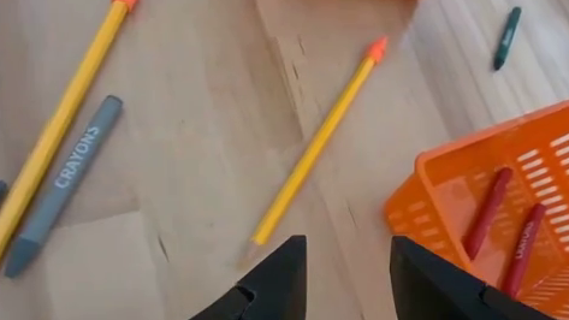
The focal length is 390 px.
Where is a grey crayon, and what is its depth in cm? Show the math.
Location: (34, 235)
Opposite edges: (9, 277), (114, 96)
Apparent size = sqrt((114 - 9)^2 + (277 - 96)^2) = 209 px
True size ≈ 8.8 cm
Depth = focal length * true size / apparent size = 390 * 8.8 / 209 = 16.4 cm
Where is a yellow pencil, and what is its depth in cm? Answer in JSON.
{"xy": [277, 209], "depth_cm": 20.0}
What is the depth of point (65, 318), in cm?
15.4
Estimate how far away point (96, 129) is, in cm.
17.9
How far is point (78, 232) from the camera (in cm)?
16.6
